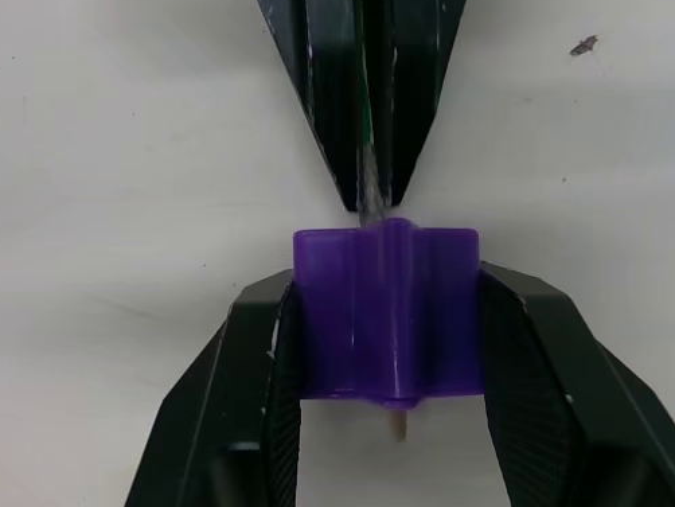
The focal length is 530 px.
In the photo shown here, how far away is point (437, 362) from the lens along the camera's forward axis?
0.085 metres

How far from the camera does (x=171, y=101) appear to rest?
0.111 m

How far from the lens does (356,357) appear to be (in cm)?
8.4

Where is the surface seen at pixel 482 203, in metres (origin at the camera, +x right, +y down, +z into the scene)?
(0.030, -0.010, 0.109)

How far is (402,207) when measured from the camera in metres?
0.108

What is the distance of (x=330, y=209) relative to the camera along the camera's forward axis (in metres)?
0.108

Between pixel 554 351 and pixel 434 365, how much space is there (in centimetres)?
2.3

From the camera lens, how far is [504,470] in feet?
0.253

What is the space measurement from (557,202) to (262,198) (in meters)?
0.062

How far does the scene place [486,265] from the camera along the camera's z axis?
9.3cm

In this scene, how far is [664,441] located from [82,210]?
0.349 ft

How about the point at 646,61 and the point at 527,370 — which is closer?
the point at 527,370

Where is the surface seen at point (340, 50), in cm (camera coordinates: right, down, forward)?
(0.1, -3.2, 8.1)

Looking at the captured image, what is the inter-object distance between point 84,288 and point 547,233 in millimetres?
96

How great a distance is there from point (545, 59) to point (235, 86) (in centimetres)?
6.8

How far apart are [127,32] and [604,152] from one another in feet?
0.351

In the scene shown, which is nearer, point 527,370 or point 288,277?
point 527,370

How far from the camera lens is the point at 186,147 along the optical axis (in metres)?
0.110

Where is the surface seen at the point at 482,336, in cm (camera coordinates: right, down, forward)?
(2.3, 1.4, 8.6)

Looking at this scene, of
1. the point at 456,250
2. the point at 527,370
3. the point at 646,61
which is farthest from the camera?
the point at 646,61

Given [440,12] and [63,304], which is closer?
[440,12]

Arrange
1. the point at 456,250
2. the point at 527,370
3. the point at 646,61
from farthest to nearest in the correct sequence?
1. the point at 646,61
2. the point at 456,250
3. the point at 527,370

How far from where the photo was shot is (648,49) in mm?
119
